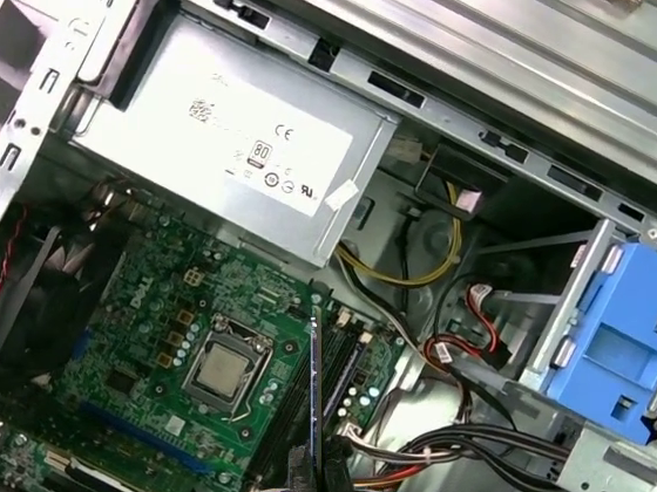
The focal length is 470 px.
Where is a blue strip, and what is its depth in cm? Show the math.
Position in the image: (194, 464)
Edges: (82, 403), (208, 472)
Span in pixels = sqrt((208 - 82)^2 + (472 - 403)^2) = 144 px
Actual span ≈ 11.1 cm
Distance = focal length * actual span / span in pixels = 470 * 11.1 / 144 = 36.2 cm
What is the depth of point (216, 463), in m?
0.360
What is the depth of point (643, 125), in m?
0.198
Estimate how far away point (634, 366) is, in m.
0.211
